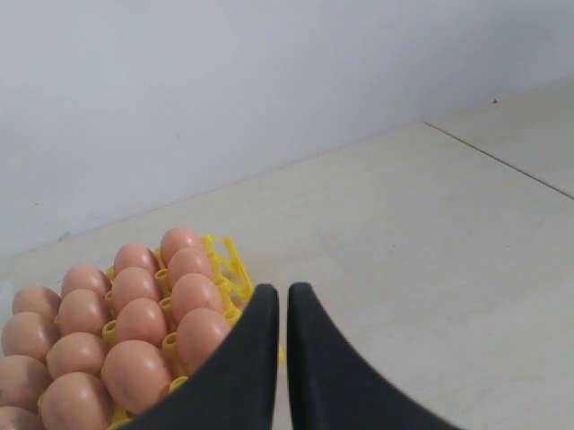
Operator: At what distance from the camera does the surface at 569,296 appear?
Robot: 34.7 centimeters
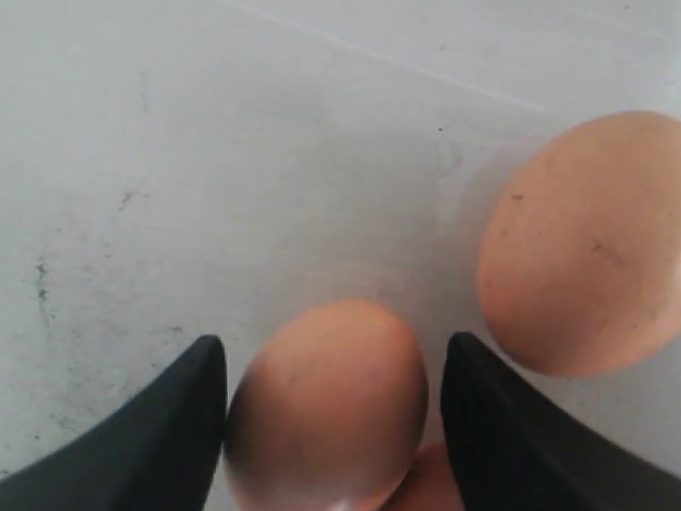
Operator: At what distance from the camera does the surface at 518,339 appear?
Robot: 10.2 centimeters
